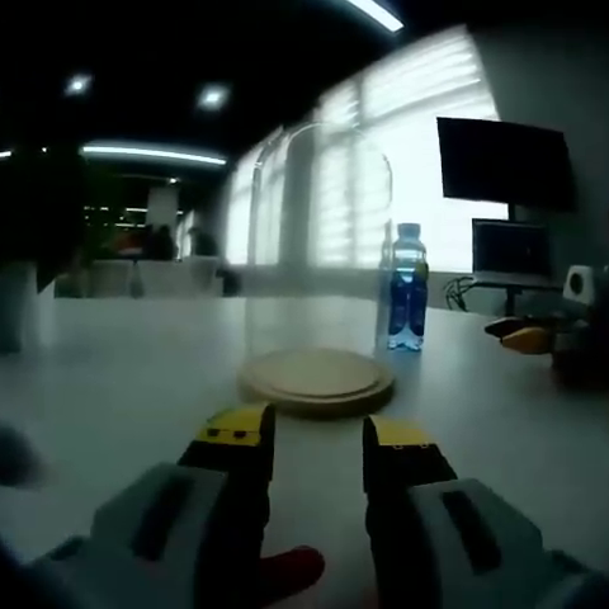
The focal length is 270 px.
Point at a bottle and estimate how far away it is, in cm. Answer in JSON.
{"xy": [409, 278], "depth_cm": 43.1}
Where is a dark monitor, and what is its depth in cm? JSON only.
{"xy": [504, 246], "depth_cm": 98.2}
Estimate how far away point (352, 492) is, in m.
0.136
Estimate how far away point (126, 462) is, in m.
0.124
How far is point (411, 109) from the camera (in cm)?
152.8
